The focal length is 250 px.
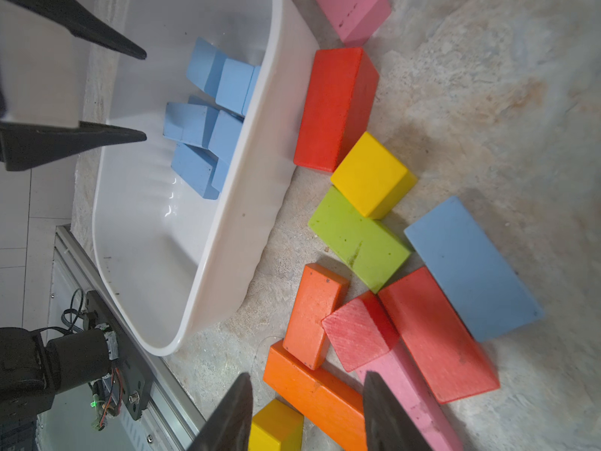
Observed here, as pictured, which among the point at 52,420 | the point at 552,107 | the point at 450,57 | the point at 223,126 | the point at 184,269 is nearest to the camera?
the point at 552,107

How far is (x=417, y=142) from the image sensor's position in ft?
0.48

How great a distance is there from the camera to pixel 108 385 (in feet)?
1.18

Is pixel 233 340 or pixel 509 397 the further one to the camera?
pixel 233 340

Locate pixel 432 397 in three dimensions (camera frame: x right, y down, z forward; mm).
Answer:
(74, 89, 134)

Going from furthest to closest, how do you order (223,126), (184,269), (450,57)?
(184,269) > (223,126) > (450,57)

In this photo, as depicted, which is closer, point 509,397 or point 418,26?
point 509,397

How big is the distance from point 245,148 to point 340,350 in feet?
0.37

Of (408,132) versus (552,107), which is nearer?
(552,107)

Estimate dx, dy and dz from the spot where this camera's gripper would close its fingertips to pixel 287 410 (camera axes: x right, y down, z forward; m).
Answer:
(-0.013, 0.079, 0.098)

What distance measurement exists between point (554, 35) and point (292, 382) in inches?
8.92

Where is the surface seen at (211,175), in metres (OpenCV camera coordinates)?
(-0.076, -0.039, 0.221)

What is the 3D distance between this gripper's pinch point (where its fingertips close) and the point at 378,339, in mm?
50

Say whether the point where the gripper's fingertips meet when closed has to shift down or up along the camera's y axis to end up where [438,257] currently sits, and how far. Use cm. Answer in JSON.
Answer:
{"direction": "up", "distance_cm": 4.0}

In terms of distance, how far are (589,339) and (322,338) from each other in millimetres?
128

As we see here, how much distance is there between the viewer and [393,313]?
0.450 ft

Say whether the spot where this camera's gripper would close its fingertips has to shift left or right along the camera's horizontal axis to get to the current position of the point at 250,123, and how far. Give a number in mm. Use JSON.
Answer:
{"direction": "left", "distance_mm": 28}

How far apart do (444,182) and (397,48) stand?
79 mm

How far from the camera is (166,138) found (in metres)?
0.25

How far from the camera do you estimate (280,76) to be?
128mm

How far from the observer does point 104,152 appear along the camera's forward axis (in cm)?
22.7

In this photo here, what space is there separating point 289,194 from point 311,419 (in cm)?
14.9

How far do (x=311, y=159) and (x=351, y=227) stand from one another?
1.73 inches

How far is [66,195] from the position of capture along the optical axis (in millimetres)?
536

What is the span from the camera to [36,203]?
1.670 ft

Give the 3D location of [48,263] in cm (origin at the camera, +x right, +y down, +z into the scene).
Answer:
(-54.3, 7.6, 55.7)

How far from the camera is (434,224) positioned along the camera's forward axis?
12.6 centimetres
